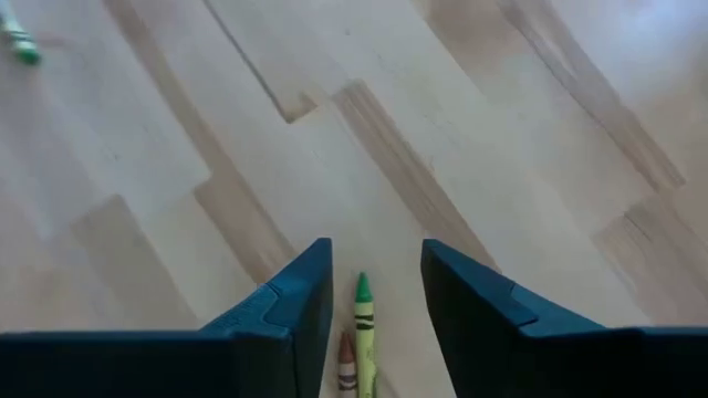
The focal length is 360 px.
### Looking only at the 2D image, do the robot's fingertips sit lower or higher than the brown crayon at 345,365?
In the 2D image, the robot's fingertips appear higher than the brown crayon at 345,365.

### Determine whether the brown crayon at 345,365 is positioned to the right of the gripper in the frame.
No.

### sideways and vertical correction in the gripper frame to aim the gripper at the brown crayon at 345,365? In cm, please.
Go 1 centimetre left and 7 centimetres down.

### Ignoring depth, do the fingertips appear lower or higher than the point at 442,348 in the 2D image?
The fingertips are higher in the 2D image.

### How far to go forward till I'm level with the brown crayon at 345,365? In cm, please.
Estimated 3 centimetres.

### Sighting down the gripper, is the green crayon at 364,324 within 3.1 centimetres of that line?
No.

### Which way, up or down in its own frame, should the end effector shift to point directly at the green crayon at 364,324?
You'd move down.

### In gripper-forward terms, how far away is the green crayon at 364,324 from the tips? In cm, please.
4 centimetres.

